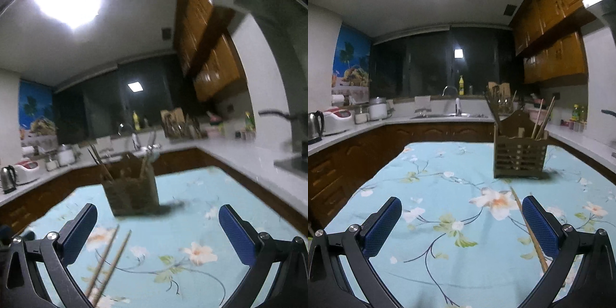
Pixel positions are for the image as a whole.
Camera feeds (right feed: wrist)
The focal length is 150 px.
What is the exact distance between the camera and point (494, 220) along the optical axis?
0.790ft

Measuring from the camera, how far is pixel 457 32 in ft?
5.46

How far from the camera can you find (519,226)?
22.0cm

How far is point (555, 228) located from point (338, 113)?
4.429ft

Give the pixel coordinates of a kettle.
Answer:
[313,126]

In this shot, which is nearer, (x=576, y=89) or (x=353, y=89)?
(x=576, y=89)

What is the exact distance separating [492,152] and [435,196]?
0.34 meters

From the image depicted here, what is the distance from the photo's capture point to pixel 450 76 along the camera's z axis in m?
1.89

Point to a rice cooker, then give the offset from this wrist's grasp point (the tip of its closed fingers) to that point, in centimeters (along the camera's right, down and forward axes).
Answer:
(337, 119), offset (-97.6, -31.0, 68.5)

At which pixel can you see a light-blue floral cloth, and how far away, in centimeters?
[444,189], 33.8 centimeters

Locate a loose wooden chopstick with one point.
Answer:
[529, 227]

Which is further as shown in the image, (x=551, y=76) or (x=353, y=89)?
(x=353, y=89)

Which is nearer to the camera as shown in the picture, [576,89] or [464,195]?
[464,195]

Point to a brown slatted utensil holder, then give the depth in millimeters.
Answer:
[519, 154], 366 millimeters

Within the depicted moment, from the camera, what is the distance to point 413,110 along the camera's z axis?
191.0cm

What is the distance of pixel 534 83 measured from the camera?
158.4 centimetres

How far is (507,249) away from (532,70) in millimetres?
1961

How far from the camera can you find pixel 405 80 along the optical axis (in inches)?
75.75

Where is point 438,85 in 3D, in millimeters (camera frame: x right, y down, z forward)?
(-327, -985, 1930)

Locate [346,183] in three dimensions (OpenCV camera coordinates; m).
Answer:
(-0.872, 0.222, 0.828)

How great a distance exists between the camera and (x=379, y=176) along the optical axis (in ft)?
1.25

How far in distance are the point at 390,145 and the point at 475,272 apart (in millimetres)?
1594
